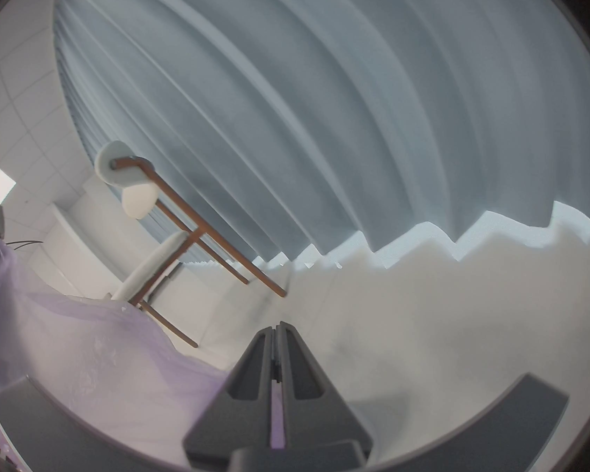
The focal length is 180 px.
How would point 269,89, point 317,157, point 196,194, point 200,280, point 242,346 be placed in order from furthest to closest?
point 200,280 → point 196,194 → point 242,346 → point 317,157 → point 269,89

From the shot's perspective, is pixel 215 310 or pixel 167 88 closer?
pixel 167 88

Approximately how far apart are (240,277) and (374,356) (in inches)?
30.48

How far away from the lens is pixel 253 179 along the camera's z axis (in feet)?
1.962

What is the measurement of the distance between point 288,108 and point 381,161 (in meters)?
0.230

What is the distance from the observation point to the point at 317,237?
604 mm

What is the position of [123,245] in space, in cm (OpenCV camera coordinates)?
(-324.8, 18.3, 253.6)

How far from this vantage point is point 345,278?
55.1cm

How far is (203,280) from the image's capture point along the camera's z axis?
1431mm

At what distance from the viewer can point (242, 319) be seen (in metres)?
0.715

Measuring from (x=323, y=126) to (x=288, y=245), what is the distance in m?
0.485

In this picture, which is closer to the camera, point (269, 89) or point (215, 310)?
point (269, 89)

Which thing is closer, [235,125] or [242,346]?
[235,125]

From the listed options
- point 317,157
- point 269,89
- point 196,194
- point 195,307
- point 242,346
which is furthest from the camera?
point 195,307

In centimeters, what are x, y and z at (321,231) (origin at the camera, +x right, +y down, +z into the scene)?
(8.5, -1.5, 59.3)

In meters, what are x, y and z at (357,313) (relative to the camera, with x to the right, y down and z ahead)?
(0.163, 0.198, 0.434)

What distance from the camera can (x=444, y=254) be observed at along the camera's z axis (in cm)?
37.9

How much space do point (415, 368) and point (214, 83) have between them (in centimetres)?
78.4

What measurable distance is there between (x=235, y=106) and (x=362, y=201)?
16.06 inches

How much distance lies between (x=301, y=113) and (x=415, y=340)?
0.504 metres

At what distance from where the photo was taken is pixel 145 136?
2.003 feet

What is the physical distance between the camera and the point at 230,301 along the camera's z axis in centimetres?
90.0

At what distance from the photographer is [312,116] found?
1.055 ft
